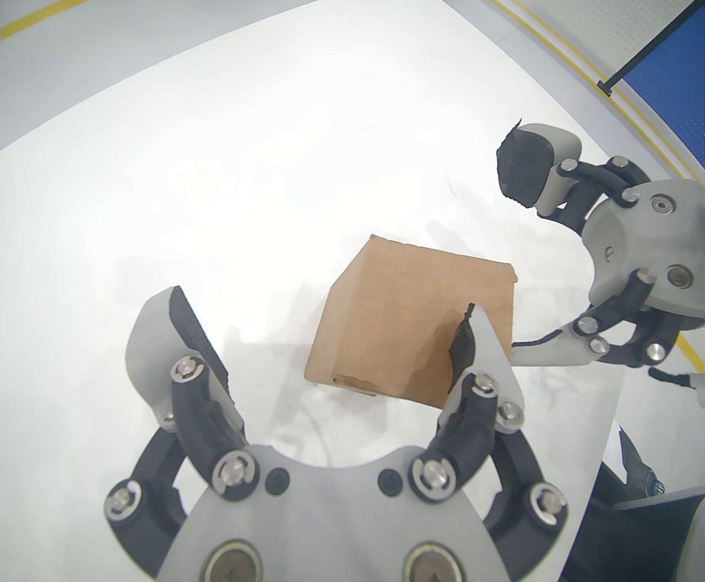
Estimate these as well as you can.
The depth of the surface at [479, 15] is 165.5 cm.
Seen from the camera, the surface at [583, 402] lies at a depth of 26.2 cm.
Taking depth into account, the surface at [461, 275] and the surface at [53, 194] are 29.0 cm apart.
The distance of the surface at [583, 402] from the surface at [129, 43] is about 169.6 cm.
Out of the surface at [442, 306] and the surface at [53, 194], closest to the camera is the surface at [442, 306].
